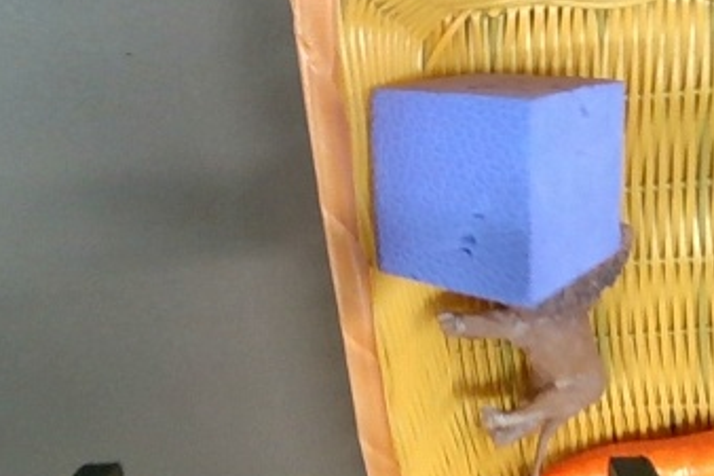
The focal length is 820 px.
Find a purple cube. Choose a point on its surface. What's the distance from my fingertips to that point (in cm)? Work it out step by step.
Where the fingertips would meet: pixel (370, 470), depth ~ 16.4 cm
Purple cube: pixel (497, 168), depth ~ 23.8 cm
Ahead = object depth - fingertip depth = 23.8 - 16.4 = 7.4 cm
Right of the fingertips ~ 3.2 cm
Down from the fingertips ~ -6.1 cm
Straight-line distance = sqrt(ahead**2 + right**2 + down**2) = sqrt(7.4**2 + 3.2**2 + (-6.1)**2) = 10.1 cm
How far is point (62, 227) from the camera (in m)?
0.332
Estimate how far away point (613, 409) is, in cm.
35.7
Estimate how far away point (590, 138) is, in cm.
25.7
